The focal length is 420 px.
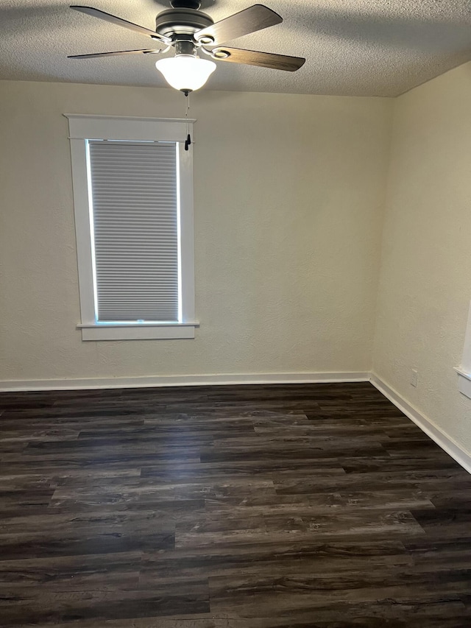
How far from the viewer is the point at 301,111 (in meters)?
3.44

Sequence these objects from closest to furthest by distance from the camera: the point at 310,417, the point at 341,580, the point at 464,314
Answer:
1. the point at 341,580
2. the point at 464,314
3. the point at 310,417

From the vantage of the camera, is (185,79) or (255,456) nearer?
(185,79)

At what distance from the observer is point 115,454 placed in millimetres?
2762

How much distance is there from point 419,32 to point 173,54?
1362mm

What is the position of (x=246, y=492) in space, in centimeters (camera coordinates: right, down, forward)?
(7, 102, 241)

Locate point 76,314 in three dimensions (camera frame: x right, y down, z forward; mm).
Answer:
(-1351, 0, 3594)

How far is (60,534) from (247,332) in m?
2.19

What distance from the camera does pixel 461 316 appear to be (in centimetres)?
273

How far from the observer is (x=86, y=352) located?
12.1 feet

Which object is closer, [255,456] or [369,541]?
[369,541]

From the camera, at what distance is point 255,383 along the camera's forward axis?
392 centimetres

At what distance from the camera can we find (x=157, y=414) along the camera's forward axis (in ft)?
10.8

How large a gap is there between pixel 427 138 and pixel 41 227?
3033 millimetres

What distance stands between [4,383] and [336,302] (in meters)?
3.01

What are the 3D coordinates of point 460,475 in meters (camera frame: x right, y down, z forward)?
(1.39, 1.00, 2.60)

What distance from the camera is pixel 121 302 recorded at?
3637mm

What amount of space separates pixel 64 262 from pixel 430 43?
2940mm

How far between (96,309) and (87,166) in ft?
3.83

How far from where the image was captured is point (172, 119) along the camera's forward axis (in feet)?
10.9

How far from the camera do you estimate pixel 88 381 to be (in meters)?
3.74

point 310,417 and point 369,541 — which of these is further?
point 310,417

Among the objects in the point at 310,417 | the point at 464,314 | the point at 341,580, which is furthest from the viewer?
the point at 310,417
